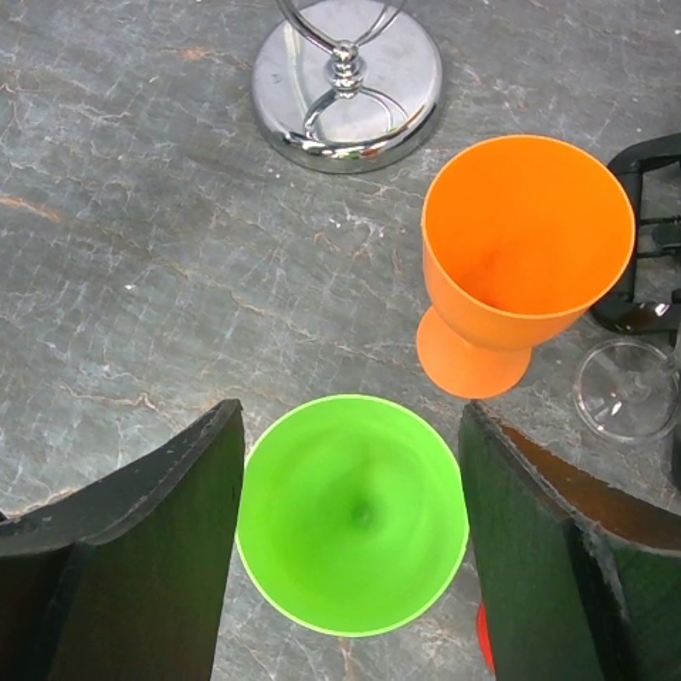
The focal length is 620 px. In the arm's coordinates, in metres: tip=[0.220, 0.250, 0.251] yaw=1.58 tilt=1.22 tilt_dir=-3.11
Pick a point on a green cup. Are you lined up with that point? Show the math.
Green cup: at (353, 521)
Going straight down, the gripper lands at: (371, 483)
Error right in the picture ≈ -0.009 m
Error up in the picture ≈ -0.019 m
Picture right, in the arm's axes = (cos(yaw), sin(yaw)) = (cos(1.58), sin(1.58)) = (-0.009, 1.000)
Picture up, in the arm's axes = (-sin(yaw), cos(yaw)) = (-1.000, -0.009)
Move = error right * picture right + error up * picture up = -0.009 * (-0.009, 1.000) + (-0.019) * (-1.000, -0.009) = (0.019, -0.009) m
Goal = tip + move = (0.220, 0.250) + (0.019, -0.009) = (0.239, 0.241) m
Distance to move = sqrt(0.019^2 + (-0.009)^2) = 0.021 m
Lined up (within 0.02 m)? 0.021 >= 0.02, so no
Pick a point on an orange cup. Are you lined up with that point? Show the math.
Orange cup: at (529, 223)
Going straight down, the gripper lands at: (371, 483)
Error right in the picture ≈ 0.081 m
Error up in the picture ≈ 0.122 m
Picture right, in the arm's axes = (cos(yaw), sin(yaw)) = (cos(1.58), sin(1.58)) = (-0.009, 1.000)
Picture up, in the arm's axes = (-sin(yaw), cos(yaw)) = (-1.000, -0.009)
Move = error right * picture right + error up * picture up = 0.081 * (-0.009, 1.000) + 0.122 * (-1.000, -0.009) = (-0.123, 0.080) m
Goal = tip + move = (0.220, 0.250) + (-0.123, 0.080) = (0.097, 0.330) m
Distance to move = sqrt((-0.123)^2 + 0.080^2) = 0.147 m
Lined up (within 0.02 m)? 0.147 >= 0.02, so no
